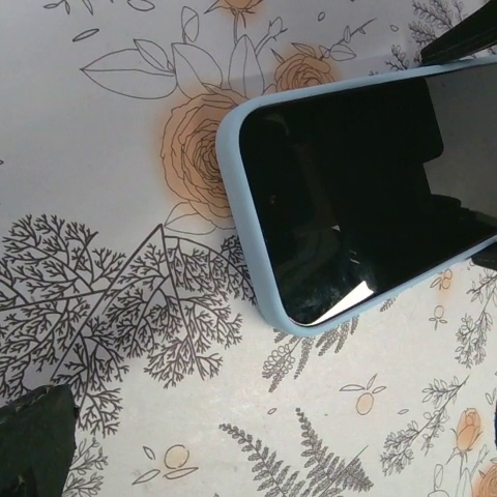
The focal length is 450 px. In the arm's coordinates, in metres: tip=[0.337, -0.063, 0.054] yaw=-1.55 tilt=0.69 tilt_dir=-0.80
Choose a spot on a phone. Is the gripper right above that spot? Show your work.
Phone: at (378, 166)
Where the gripper would land: (204, 364)
Gap right in the picture ~ 0.060 m
Gap up in the picture ~ 0.063 m
Picture right, in the arm's axes = (cos(yaw), sin(yaw)) = (cos(-1.55), sin(-1.55)) = (0.021, -1.000)
Picture up, in the arm's axes = (-sin(yaw), cos(yaw)) = (1.000, 0.021)
Move = gap right * picture right + gap up * picture up = 0.060 * (0.021, -1.000) + 0.063 * (1.000, 0.021) = (0.064, -0.059) m
Goal = tip + move = (0.337, -0.063) + (0.064, -0.059) = (0.401, -0.122) m
Length of the move = sqrt(0.064**2 + (-0.059)**2) = 0.087 m
Lined up (within 0.02 m)? 0.087 >= 0.02, so no
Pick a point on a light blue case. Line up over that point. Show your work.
Light blue case: at (271, 310)
Where the gripper would land: (204, 364)
Gap right in the picture ~ 0.018 m
Gap up in the picture ~ 0.016 m
Picture right, in the arm's axes = (cos(yaw), sin(yaw)) = (cos(-1.55), sin(-1.55)) = (0.021, -1.000)
Picture up, in the arm's axes = (-sin(yaw), cos(yaw)) = (1.000, 0.021)
Move = gap right * picture right + gap up * picture up = 0.018 * (0.021, -1.000) + 0.016 * (1.000, 0.021) = (0.016, -0.018) m
Goal = tip + move = (0.337, -0.063) + (0.016, -0.018) = (0.353, -0.081) m
Length of the move = sqrt(0.016**2 + (-0.018)**2) = 0.024 m
Lined up to begin with (within 0.02 m)? 0.024 >= 0.02, so no
